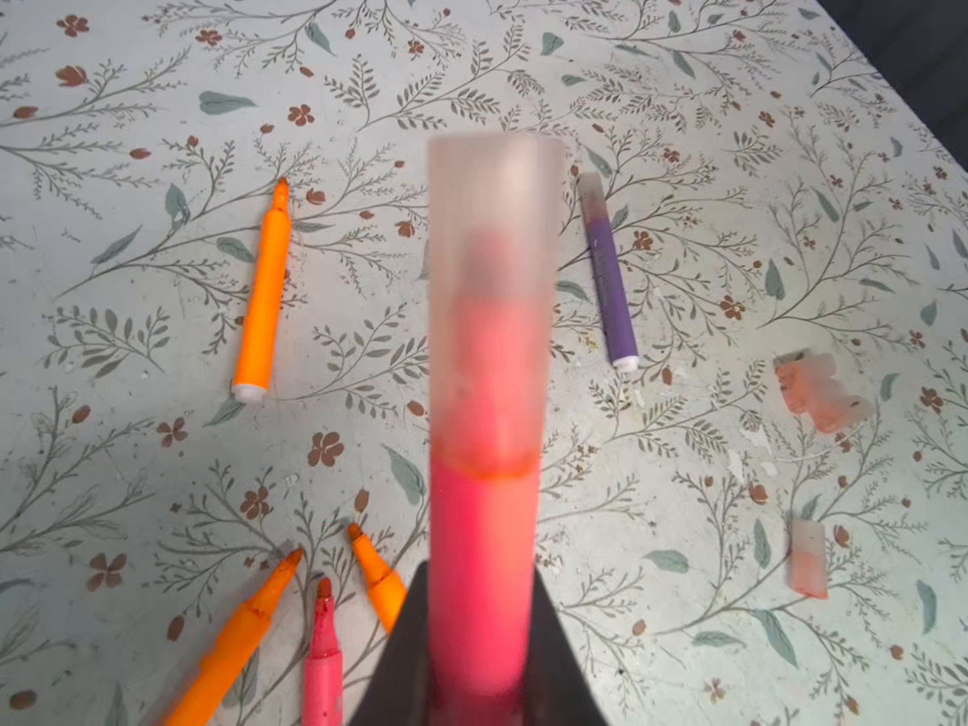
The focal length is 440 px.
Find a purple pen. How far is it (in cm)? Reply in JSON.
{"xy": [619, 333], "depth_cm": 26.7}
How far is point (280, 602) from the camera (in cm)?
18.9
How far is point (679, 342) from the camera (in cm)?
28.9
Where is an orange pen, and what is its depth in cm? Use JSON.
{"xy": [251, 382], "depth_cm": 20.6}
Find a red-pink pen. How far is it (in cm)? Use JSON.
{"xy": [321, 686], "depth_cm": 17.3}
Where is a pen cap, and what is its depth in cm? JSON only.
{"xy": [496, 176], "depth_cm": 4.6}
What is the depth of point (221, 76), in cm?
28.3
